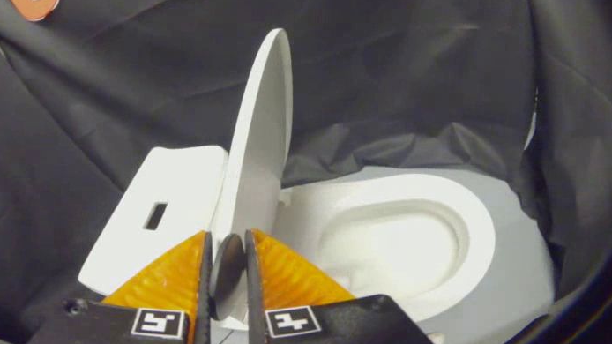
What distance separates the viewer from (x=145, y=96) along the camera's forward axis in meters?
0.930

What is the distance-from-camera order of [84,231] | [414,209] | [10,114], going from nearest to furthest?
[414,209] → [10,114] → [84,231]

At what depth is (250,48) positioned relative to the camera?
0.802 metres

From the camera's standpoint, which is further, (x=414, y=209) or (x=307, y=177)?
(x=307, y=177)

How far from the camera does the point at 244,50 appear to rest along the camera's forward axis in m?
0.803

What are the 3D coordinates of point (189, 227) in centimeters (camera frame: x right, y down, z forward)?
(-17.1, 10.3, 40.3)

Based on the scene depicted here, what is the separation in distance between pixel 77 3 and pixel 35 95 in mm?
511

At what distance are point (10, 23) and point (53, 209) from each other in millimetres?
960

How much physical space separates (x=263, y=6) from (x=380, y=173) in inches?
33.20

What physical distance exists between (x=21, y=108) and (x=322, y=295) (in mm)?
1307

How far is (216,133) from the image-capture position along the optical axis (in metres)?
1.113

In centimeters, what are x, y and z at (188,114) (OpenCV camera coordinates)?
(-45.6, -25.3, 101.8)

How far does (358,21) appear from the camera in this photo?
2.418ft

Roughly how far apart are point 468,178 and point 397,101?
444mm

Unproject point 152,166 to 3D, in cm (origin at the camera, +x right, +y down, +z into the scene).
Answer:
(-30.9, -0.4, 51.9)

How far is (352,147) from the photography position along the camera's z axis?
115.2 centimetres

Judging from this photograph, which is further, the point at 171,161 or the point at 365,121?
the point at 365,121

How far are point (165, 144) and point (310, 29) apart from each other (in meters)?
0.826

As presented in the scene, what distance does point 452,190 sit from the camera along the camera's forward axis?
48.5cm

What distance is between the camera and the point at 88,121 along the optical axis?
945 millimetres

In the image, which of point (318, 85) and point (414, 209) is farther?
point (318, 85)

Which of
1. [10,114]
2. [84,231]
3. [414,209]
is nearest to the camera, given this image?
[414,209]

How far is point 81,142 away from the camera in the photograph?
3.114ft
